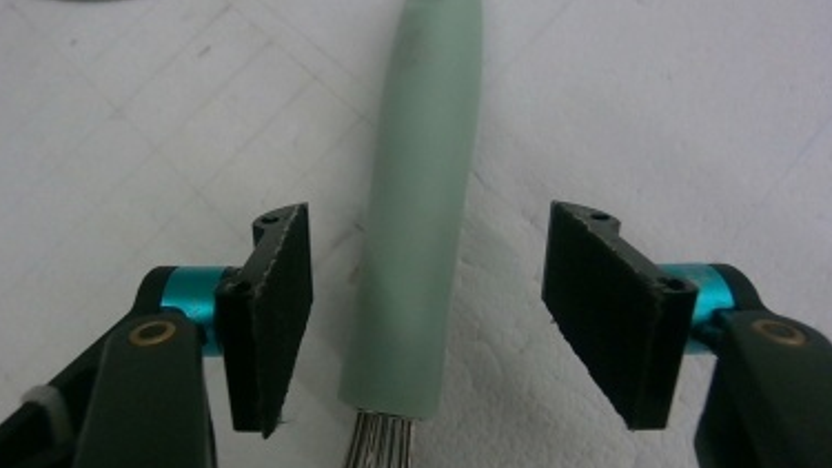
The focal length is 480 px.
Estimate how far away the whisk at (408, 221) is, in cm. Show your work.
True size ~ 2.2 cm
Edges: (367, 216), (457, 229)
Size in the image = sqrt((457 - 367)**2 + (229 - 216)**2) = 91 px
Depth = focal length * true size / size in the image = 480 * 2.2 / 91 = 11.6 cm
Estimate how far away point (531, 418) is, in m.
0.116
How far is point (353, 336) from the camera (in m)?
0.111
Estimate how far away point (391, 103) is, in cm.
12.3
